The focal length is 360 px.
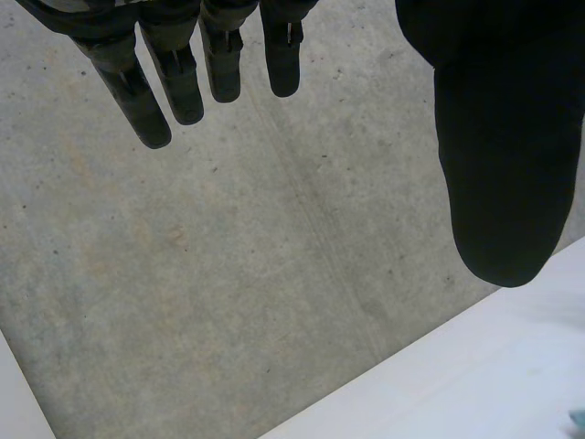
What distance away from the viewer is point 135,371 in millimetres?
635

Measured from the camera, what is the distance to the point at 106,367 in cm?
62.6

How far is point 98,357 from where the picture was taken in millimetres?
625

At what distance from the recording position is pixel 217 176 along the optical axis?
68.3 centimetres

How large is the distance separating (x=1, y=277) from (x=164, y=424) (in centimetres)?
37.9

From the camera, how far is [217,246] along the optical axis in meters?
0.676

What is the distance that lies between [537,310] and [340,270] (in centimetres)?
38.3

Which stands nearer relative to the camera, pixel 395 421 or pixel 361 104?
pixel 395 421

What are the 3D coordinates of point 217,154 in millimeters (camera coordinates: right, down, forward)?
(-146, -131, 685)

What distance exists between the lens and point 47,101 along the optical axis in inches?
24.84

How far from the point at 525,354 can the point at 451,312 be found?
177 mm

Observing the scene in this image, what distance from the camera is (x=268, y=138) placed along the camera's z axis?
27.82 inches

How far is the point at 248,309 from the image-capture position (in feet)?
2.232

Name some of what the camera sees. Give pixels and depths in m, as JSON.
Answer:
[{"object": "grey concrete floor", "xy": [229, 275], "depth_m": 0.677}]

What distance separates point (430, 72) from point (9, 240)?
0.888 m

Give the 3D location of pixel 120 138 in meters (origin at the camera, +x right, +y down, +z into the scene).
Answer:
(-0.316, -0.154, 0.652)
